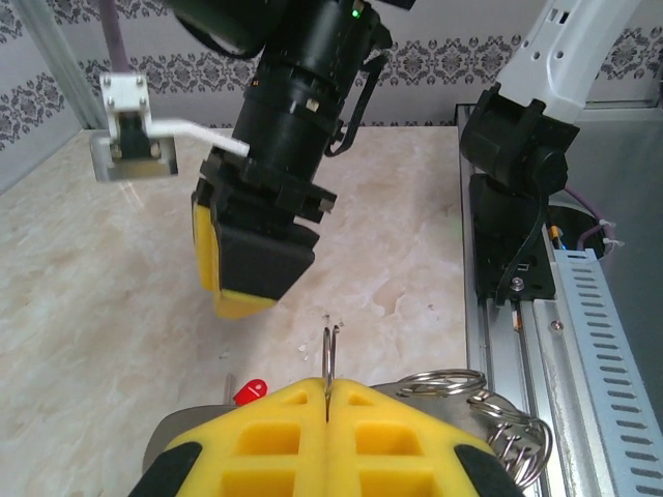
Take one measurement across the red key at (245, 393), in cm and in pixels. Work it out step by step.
Actual span ≈ 2.8 cm
Edge pixels: (234, 399), (265, 384)
Span in the image = √((265 - 234)² + (399 - 384)²) = 34 px
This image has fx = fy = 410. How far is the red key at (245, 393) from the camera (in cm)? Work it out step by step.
Distance from the camera = focal length × actual span / span in the image = 410 × 2.8 / 34 = 33.8 cm
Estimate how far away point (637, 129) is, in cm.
55.9
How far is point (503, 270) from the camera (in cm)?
39.4
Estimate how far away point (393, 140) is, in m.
0.62
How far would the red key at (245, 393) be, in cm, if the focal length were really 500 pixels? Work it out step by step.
Distance from the camera = focal length × actual span / span in the image = 500 × 2.8 / 34 = 41.2 cm
